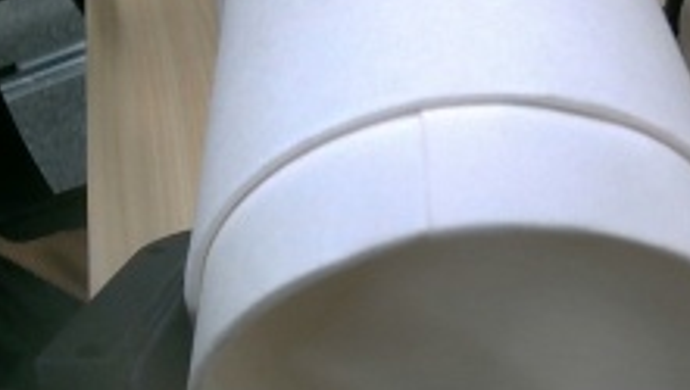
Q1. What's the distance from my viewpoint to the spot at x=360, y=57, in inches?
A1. Approximately 2.6 inches.

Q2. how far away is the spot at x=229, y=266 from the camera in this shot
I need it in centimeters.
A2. Approximately 6.2 centimeters.

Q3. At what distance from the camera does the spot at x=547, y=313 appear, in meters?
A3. Approximately 0.064 meters.

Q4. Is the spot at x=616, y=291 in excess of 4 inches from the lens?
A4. No.

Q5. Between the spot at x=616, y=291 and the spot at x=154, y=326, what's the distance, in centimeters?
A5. Approximately 4.5 centimeters.

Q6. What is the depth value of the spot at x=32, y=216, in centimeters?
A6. Approximately 40.8 centimeters.

